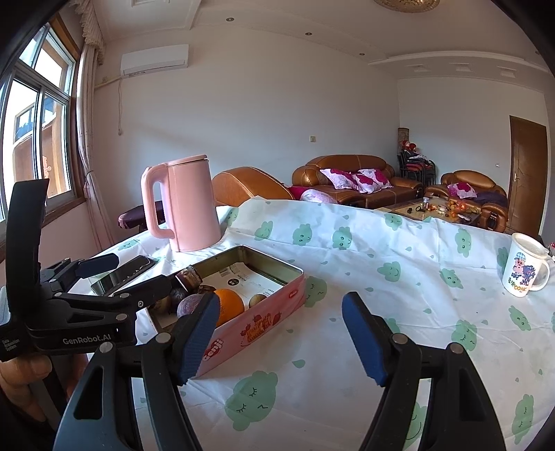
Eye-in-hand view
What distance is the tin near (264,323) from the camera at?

23.7 cm.

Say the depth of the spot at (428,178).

320.7 cm.

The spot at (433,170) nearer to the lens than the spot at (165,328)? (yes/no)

No.

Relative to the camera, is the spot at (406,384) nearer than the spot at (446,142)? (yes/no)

Yes.

